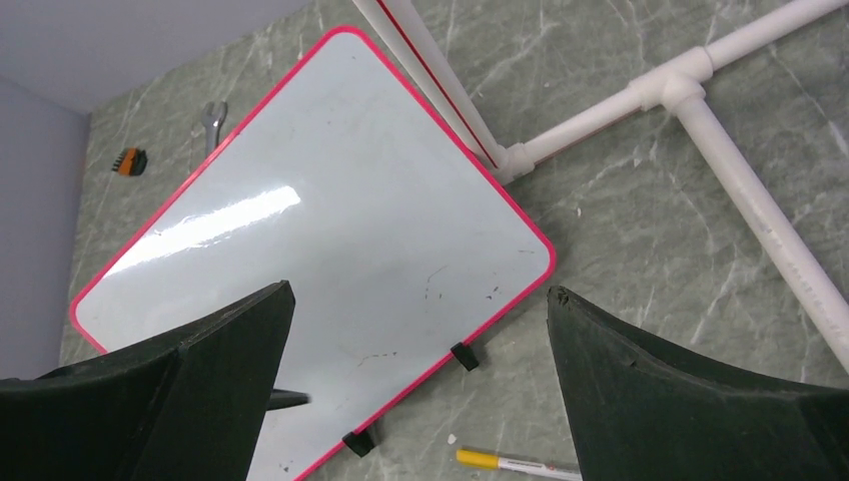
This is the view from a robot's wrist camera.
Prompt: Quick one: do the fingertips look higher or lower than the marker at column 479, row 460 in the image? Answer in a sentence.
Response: In the image, the fingertips appear higher than the marker at column 479, row 460.

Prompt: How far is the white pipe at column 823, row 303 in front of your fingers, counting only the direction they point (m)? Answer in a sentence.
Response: The approach-axis offset between the TCP and the white pipe at column 823, row 303 is 0.094m.

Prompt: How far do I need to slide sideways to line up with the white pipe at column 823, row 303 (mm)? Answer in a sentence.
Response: Laterally, the white pipe at column 823, row 303 lies away from the gripper tips by 305mm right.

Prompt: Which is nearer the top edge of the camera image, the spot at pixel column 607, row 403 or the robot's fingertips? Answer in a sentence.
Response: The robot's fingertips are closer to the top edge than the spot at pixel column 607, row 403.

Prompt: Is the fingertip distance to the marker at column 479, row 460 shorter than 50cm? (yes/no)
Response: yes

